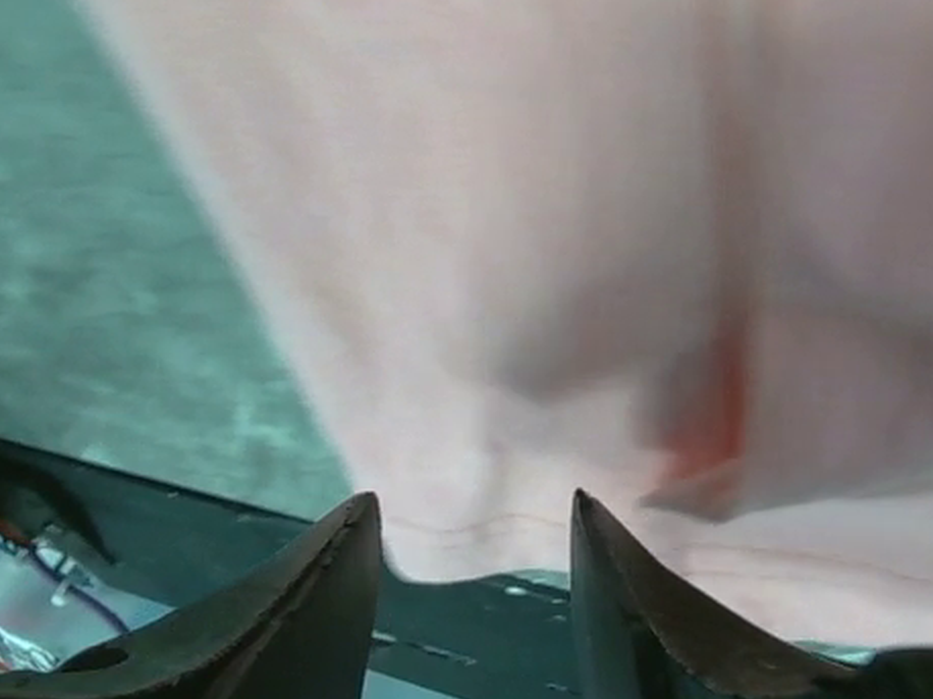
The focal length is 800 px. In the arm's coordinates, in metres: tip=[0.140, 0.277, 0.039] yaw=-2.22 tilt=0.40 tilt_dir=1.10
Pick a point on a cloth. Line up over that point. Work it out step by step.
Cloth: at (732, 233)
Going straight down, the gripper lands at: (532, 392)
Gap right in the picture ≈ 0.030 m
Gap up in the picture ≈ 0.052 m
Picture right, in the arm's axes = (cos(yaw), sin(yaw)) = (cos(-2.22), sin(-2.22)) = (-0.605, -0.797)
Picture up, in the arm's axes = (-sin(yaw), cos(yaw)) = (0.797, -0.605)
Move = gap right × picture right + gap up × picture up = 0.030 × (-0.605, -0.797) + 0.052 × (0.797, -0.605) = (0.023, -0.055) m
New position = tip + move = (0.140, 0.277) + (0.023, -0.055) = (0.163, 0.222) m
Distance to move = √(0.023² + (-0.055)²) = 0.060 m
Lined up to begin with (within 0.02 m)? 0.060 ≥ 0.02, so no
